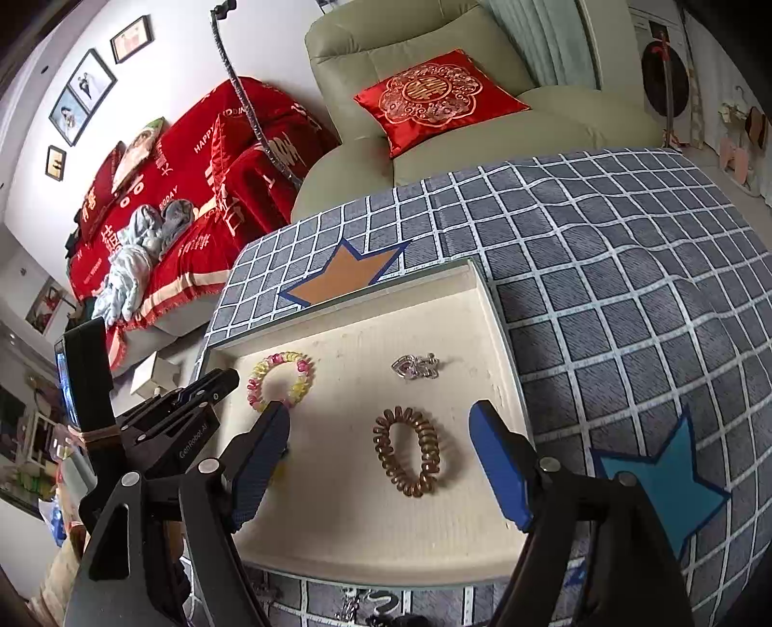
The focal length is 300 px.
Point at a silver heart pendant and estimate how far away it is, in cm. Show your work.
Position in the image: (415, 367)
Opposite edges: (392, 368), (438, 365)
Size in pixels = sqrt((438 - 392)^2 + (368 - 365)^2) = 46 px
Actual size: about 3.4 cm
Depth = focal length * actual size / size in pixels = 300 * 3.4 / 46 = 22.2 cm
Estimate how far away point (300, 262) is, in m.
0.368
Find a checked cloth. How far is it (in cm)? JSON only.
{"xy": [627, 290], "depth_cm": 17.1}
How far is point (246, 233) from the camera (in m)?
0.808
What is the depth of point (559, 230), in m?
0.227
